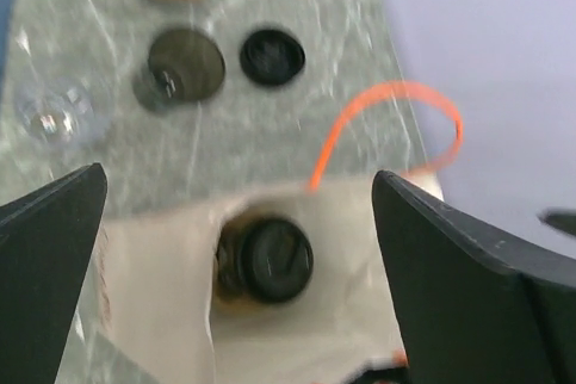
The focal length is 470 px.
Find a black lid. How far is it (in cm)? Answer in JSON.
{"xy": [272, 57], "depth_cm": 65.5}
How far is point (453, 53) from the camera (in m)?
0.792
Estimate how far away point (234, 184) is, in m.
0.594
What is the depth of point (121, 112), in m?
0.536
